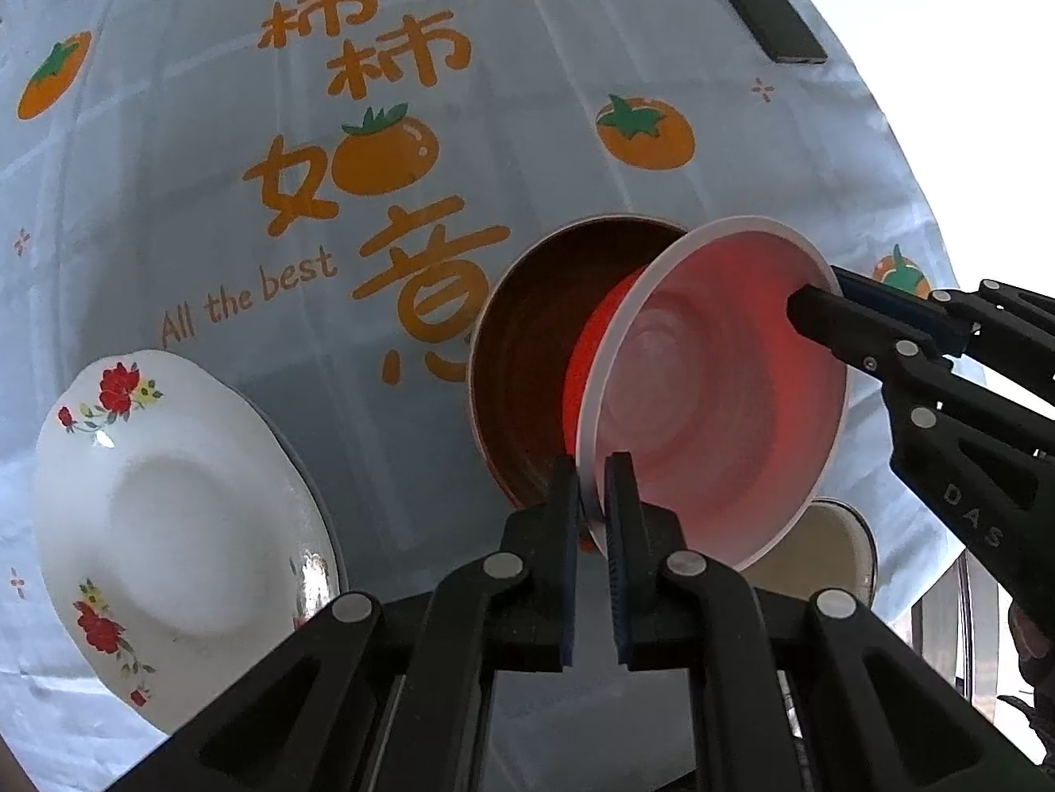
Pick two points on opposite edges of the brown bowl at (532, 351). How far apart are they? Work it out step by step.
Real span ≈ 10.1 cm
Edges: (483, 458), (611, 216)
Span in pixels = sqrt((611 - 483)^2 + (458 - 216)^2) = 274 px
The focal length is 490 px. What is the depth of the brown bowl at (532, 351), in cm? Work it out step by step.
Distance = focal length * real span / span in pixels = 490 * 10.1 / 274 = 18.1 cm
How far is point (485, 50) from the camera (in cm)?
24.9
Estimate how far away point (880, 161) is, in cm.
33.4
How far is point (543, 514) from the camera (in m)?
0.10
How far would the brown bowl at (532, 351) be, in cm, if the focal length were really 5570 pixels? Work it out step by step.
Distance = focal length * real span / span in pixels = 5570 * 10.1 / 274 = 205.3 cm
